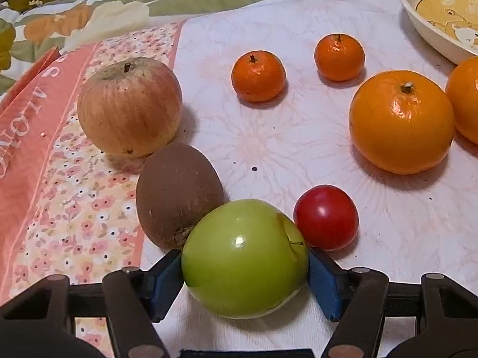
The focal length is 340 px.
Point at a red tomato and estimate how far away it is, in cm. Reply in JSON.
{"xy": [326, 216], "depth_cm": 15.4}
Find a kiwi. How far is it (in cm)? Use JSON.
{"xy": [177, 201], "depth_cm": 16.5}
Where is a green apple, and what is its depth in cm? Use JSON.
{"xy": [243, 255], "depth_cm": 12.2}
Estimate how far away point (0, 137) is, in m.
0.242
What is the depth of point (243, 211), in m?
0.133
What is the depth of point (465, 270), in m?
0.143
